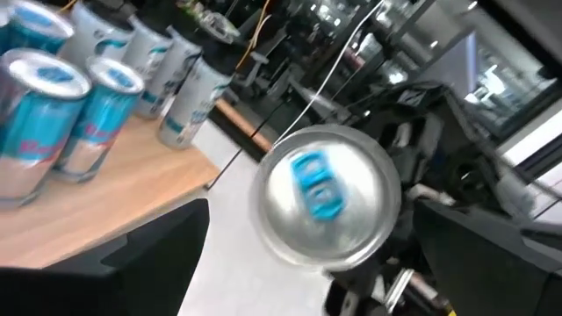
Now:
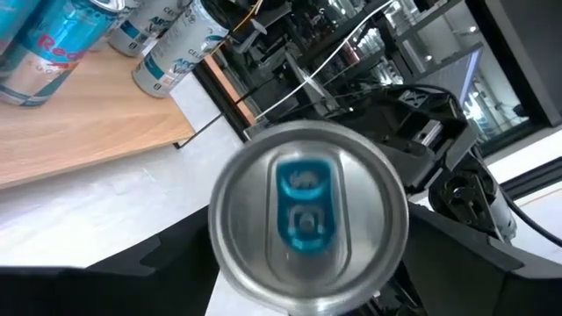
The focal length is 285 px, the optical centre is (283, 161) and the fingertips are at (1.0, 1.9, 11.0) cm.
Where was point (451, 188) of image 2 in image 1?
[460, 175]
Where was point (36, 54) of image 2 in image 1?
[85, 140]
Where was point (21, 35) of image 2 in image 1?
[73, 129]
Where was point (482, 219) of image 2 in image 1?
[493, 197]
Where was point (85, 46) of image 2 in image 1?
[119, 124]
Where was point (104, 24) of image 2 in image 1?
[131, 103]
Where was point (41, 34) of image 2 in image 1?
[86, 124]
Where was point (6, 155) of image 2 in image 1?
[74, 226]
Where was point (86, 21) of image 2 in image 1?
[117, 105]
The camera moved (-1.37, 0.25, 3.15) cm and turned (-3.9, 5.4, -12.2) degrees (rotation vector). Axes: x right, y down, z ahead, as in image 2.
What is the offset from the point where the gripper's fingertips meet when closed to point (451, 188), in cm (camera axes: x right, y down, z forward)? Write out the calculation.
In image 1: (460, 175)
Lens distortion: small
Corrected for the turn = (460, 175) rotated by (3.9, -5.4, 12.2) degrees = (420, 188)
Disparity in x = 420 - 451 = -31 px
Pixels from centre = 420 - 283 = 137 px
Depth = (focal length * move right - pixels from centre * move ahead) / disparity = (285 * (-1.37) - 137 * 3.15) / (-31) = (-390.45 - 431.55) / (-31) = -822 / (-31) = 26.5 cm
Right of the camera ≈ 15.8 cm
Down from the camera ≈ 2.5 cm
From the fingertips = (right, down, depth) - fingertips = (15.8, 2.5, 26.5) - (1.0, 1.9, 11.0) = (14.8, 0.6, 15.5) cm
Between the fingers? no
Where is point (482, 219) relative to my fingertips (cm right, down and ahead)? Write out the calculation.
In image 1: (493, 197)
Lens distortion: small
Corrected for the turn = (493, 197) rotated by (3.9, -5.4, 12.2) degrees = (443, 214)
Disparity in x = 443 - 482 = -39 px
Pixels from centre = 443 - 283 = 160 px
Depth = (focal length * move right - pixels from centre * move ahead) / disparity = (285 * (-1.37) - 160 * 3.15) / (-39) = (-390.45 - 504) / (-39) = -894.45 / (-39) = 22.9 cm
Right of the camera ≈ 16.2 cm
Down from the camera ≈ 4.7 cm
From the fingertips = (right, down, depth) - fingertips = (16.2, 4.7, 22.9) - (1.0, 1.9, 11.0) = (15.2, 2.8, 11.9) cm
Between the fingers? no
